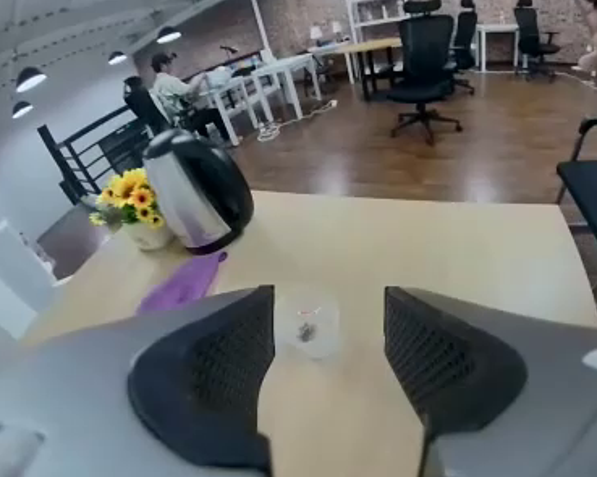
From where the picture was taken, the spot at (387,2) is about 2629 millimetres away.
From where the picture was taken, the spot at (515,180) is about 1253 millimetres away.
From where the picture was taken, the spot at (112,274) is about 505 millimetres away.
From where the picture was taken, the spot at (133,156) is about 3450 millimetres away.
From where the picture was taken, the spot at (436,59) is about 1490 millimetres away.
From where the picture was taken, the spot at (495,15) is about 2111 millimetres away.
